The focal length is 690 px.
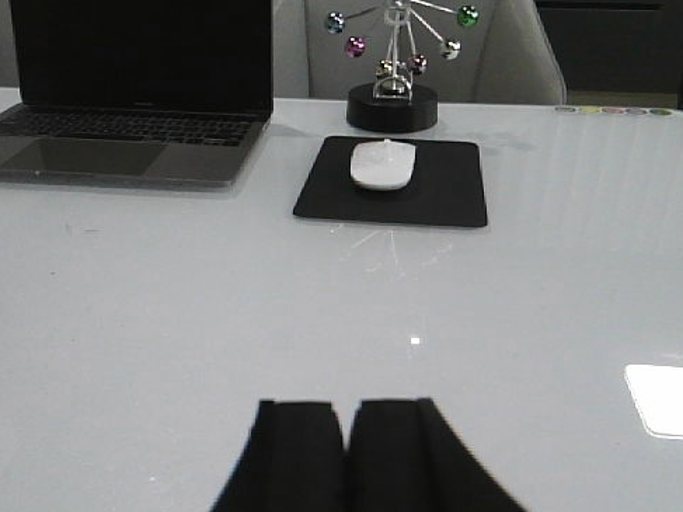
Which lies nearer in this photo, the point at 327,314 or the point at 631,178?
the point at 327,314

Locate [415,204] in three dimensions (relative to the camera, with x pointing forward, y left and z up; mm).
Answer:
(602, -65, 45)

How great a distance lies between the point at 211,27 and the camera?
78.0 centimetres

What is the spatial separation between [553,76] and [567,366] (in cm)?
59.9

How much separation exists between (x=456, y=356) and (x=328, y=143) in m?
0.376

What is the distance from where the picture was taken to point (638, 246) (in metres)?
0.543

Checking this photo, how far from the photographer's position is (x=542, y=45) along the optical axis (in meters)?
0.927

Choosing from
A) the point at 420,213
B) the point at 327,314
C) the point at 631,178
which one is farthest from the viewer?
the point at 631,178

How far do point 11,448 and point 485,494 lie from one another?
32.3cm

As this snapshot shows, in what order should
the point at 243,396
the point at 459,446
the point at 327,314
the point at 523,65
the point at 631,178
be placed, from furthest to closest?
the point at 523,65, the point at 631,178, the point at 327,314, the point at 243,396, the point at 459,446

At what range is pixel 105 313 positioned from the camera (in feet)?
1.481

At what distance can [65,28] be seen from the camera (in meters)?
0.795

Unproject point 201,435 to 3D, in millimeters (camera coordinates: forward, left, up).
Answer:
(354, 72, -92)

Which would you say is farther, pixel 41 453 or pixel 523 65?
pixel 523 65

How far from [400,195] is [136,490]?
1.204 ft

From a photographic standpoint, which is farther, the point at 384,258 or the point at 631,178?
the point at 631,178

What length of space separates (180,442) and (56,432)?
0.065 meters

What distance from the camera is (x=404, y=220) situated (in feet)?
1.883

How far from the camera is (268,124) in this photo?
789mm

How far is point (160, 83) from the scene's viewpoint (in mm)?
806

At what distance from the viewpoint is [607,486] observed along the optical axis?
32.9cm

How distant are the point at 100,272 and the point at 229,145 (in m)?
0.253

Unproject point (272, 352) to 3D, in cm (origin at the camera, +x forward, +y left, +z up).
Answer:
(41.6, 4.2, -5.9)
